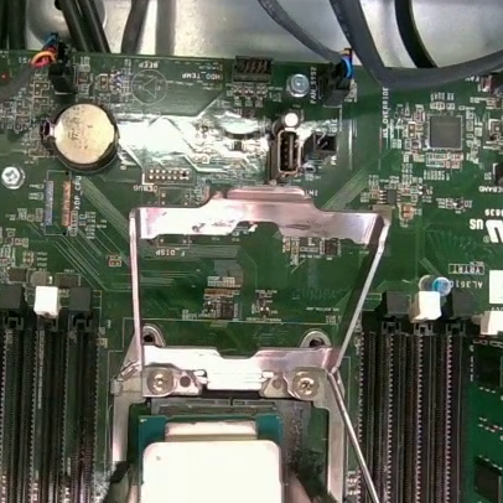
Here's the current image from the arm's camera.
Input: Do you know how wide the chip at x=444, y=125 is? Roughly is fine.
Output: 1 cm
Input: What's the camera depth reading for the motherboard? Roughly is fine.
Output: 11 cm
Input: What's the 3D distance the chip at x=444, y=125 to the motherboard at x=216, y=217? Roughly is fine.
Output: 11 cm
